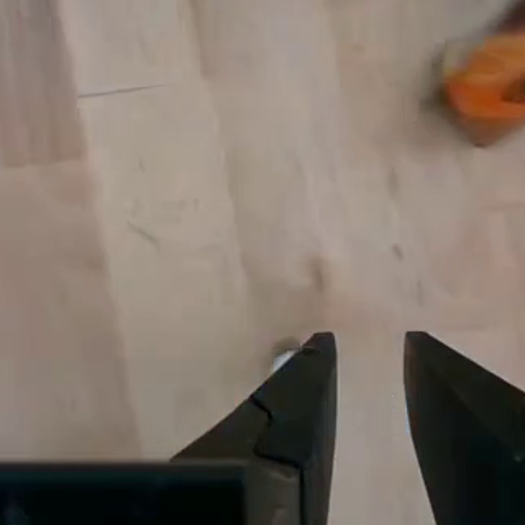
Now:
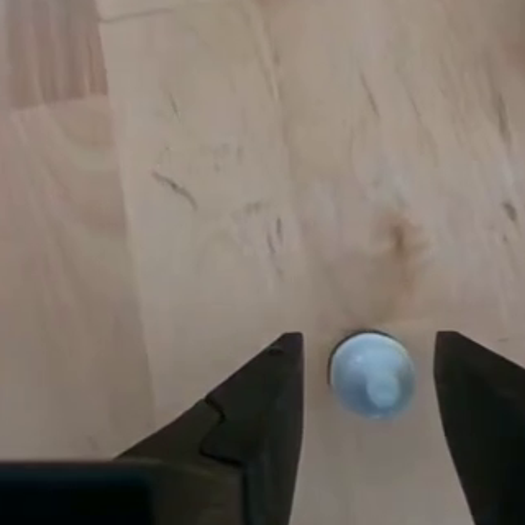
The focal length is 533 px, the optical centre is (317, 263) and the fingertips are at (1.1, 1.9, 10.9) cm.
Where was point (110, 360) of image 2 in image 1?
[93, 362]
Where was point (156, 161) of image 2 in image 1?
[128, 213]
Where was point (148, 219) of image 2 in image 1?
[122, 257]
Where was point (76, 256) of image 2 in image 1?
[63, 285]
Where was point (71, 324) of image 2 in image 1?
[59, 336]
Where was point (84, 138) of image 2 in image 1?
[66, 194]
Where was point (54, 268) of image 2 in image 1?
[45, 294]
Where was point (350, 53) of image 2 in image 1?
[282, 131]
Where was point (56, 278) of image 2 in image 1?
[46, 301]
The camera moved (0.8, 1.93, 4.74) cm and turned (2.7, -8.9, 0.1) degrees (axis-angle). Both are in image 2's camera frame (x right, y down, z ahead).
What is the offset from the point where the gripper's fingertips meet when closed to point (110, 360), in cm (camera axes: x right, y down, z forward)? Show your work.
Same point in image 1: (93, 362)
Lens distortion: small
With the camera's turn undone = (93, 362) rotated by (-2.7, 8.9, -0.1) degrees = (184, 383)
Disparity in x = 184 - 110 = 74 px
Pixels from centre = 184 - 317 = -133 px
Depth = (focal length * move right - pixels from centre * move ahead) / disparity = (533 * 0.8 - (-133) * 4.74) / 74 = (426.4 - (-630.42)) / 74 = 1056.82 / 74 = 14.3 cm
Right of the camera = (x - centre x) * depth / focal length = (110 - 317) * 14.3 / 533 = -5.6 cm
Down from the camera = (y - centre y) * depth / focal length = (360 - 263) * 14.3 / 533 = 2.6 cm
Offset = (right, down, depth) - fingertips = (-5.6, 2.6, 14.3) - (1.1, 1.9, 10.9) = (-6.7, 0.7, 3.4) cm
Would closing now pinch that exact spot? no
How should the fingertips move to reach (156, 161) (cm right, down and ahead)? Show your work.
Same point in image 1: (128, 213)
Lens distortion: small
With the camera's turn undone = (128, 213) rotated by (-2.7, 8.9, -0.1) degrees = (217, 240)
Disparity in y = 240 - 161 = 79 px
Pixels from centre = 240 - 263 = -23 px
Depth = (focal length * move down - pixels from centre * move ahead) / disparity = (533 * 1.93 - (-23) * 4.74) / 79 = (1028.69 - (-109.02)) / 79 = 1137.71 / 79 = 14.4 cm
Right of the camera = (x - centre x) * depth / focal length = (156 - 317) * 14.4 / 533 = -4.3 cm
Down from the camera = (y - centre y) * depth / focal length = (161 - 263) * 14.4 / 533 = -2.8 cm
Offset = (right, down, depth) - fingertips = (-4.3, -2.8, 14.4) - (1.1, 1.9, 10.9) = (-5.4, -4.7, 3.5) cm
Would closing now pinch that exact spot? no
